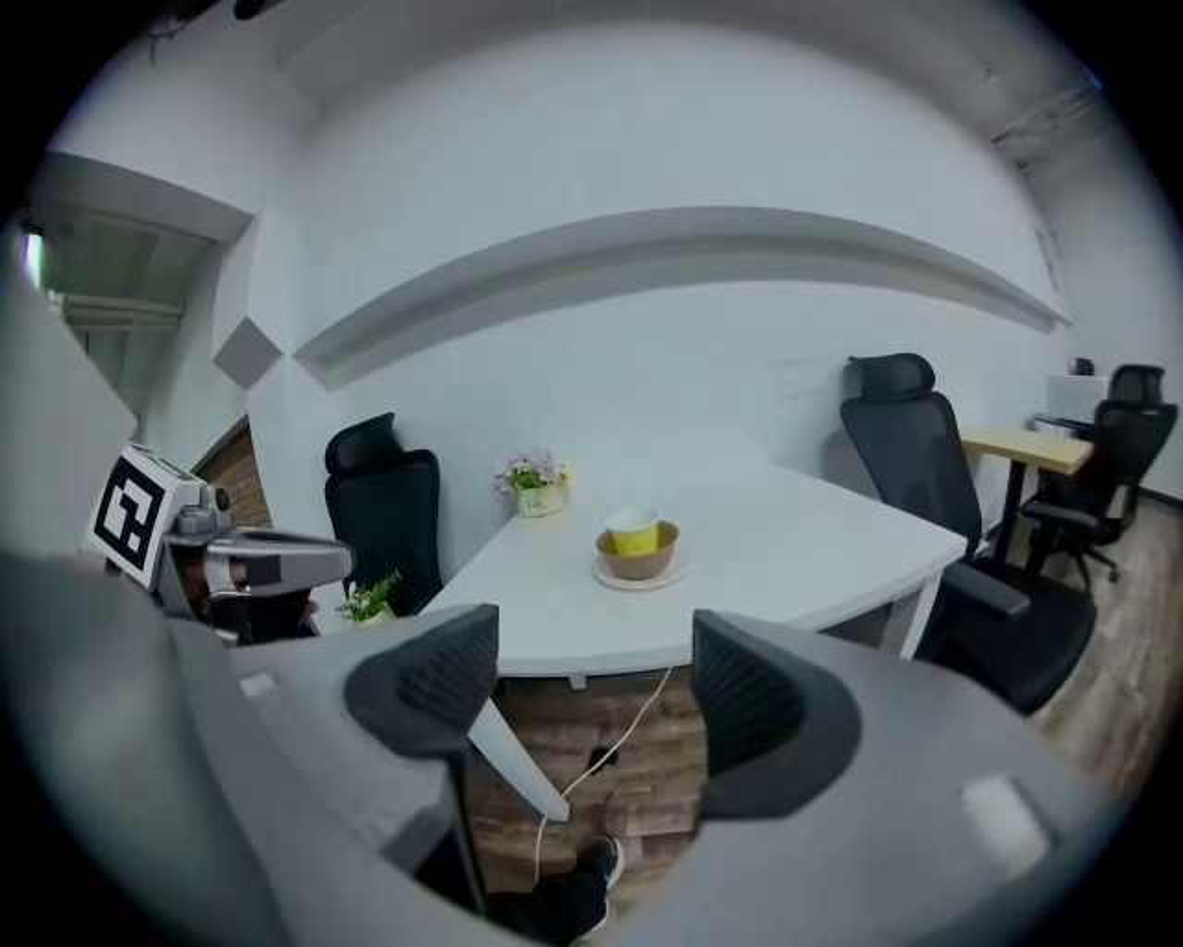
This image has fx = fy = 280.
**Test: the cup at column 634, row 528 width greater than 30 mm? Yes or no?**
yes

**closest to cam between the flower pot at column 540, row 502 and the cup at column 634, row 528?**
the cup

